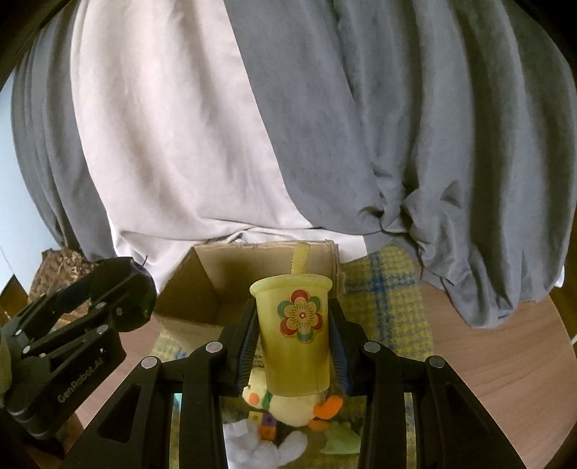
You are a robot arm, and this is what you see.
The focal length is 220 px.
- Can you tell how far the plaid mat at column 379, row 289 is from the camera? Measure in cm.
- ~41.3 centimetres
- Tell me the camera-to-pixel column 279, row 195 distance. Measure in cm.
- ~47.3 centimetres
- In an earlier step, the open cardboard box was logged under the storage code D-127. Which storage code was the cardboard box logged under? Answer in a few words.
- Code D-127
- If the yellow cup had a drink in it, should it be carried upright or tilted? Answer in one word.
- Upright
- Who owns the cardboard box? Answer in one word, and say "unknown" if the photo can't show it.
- Unknown
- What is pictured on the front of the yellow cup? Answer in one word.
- Flower
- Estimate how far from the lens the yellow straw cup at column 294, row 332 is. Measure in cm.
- ~9.4 centimetres
